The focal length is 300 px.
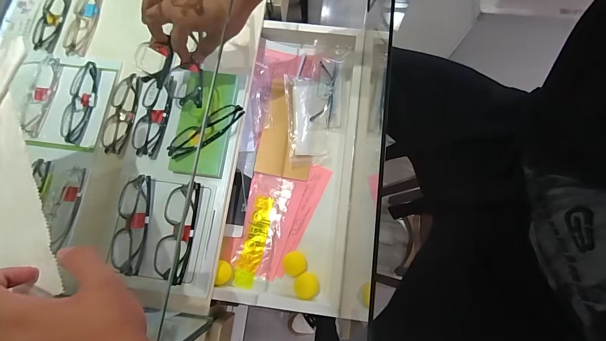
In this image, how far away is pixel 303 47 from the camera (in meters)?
0.62

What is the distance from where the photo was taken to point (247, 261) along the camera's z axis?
0.53 m

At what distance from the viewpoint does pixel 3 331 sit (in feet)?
0.68

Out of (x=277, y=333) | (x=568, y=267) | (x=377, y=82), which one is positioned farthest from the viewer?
(x=277, y=333)

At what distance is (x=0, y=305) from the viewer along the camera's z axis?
0.22 meters

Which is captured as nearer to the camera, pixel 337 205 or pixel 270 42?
pixel 337 205

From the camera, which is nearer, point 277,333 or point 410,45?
point 277,333

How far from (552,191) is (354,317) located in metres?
0.33

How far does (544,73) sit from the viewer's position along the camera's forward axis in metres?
0.59

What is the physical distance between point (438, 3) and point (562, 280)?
139.3 cm

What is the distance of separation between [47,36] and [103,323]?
60.8 centimetres

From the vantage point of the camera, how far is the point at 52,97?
534mm

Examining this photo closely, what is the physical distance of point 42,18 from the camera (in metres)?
0.57

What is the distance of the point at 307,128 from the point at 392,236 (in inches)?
28.53

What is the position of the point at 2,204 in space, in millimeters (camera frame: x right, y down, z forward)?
(-286, 32, 284)

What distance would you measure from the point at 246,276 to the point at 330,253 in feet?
0.50

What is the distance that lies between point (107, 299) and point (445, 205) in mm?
460

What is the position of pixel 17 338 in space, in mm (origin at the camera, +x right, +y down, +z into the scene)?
(-194, 114, 204)

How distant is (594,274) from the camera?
223 mm

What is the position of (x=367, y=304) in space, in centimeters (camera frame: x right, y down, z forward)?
(10.2, 21.3, 47.8)

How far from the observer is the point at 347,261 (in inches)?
20.45

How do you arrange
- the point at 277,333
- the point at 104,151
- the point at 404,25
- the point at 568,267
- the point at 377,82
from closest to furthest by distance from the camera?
1. the point at 568,267
2. the point at 104,151
3. the point at 377,82
4. the point at 277,333
5. the point at 404,25

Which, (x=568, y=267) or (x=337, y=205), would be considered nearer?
(x=568, y=267)
